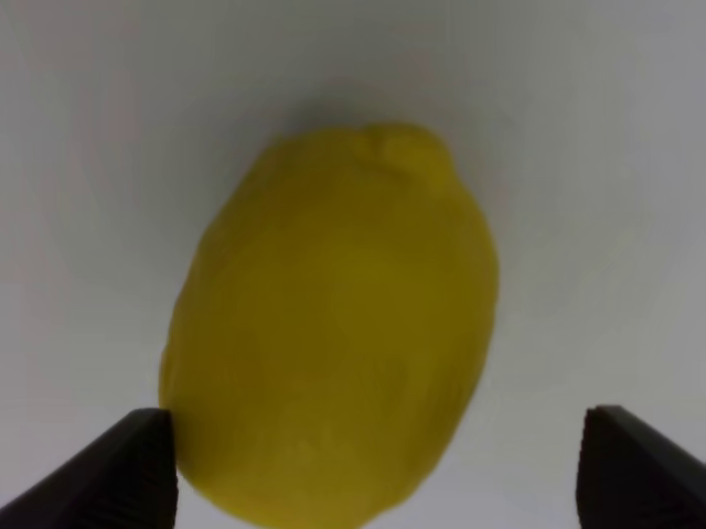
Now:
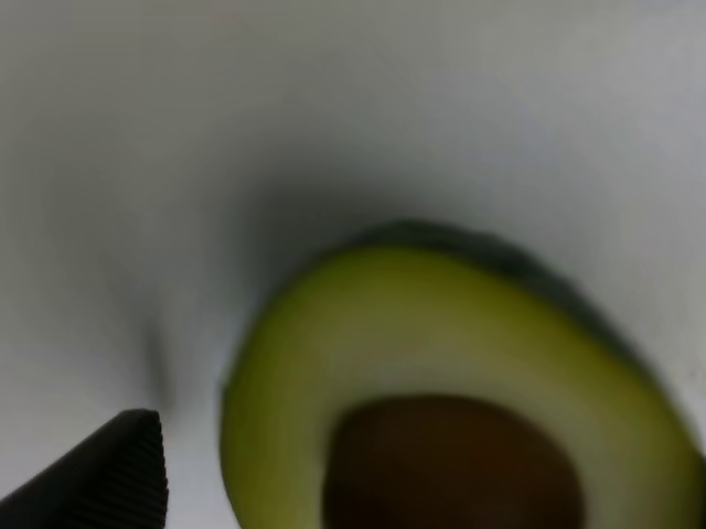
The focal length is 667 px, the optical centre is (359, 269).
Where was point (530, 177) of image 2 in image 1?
out of view
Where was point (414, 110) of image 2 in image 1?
out of view
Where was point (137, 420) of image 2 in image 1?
on the gripper
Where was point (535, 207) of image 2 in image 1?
out of view
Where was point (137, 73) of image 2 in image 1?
out of view
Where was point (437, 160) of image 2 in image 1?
out of view
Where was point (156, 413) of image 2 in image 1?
on the gripper
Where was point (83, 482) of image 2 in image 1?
on the gripper
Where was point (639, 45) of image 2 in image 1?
out of view
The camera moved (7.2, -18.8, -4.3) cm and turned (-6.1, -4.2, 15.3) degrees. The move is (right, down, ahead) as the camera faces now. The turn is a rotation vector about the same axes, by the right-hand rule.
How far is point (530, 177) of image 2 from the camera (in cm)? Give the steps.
Match in image 1: out of view, so can't triangulate
Depth ~ 10.8 cm
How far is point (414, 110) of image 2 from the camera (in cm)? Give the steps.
Match in image 1: out of view, so can't triangulate
Depth ~ 10.4 cm
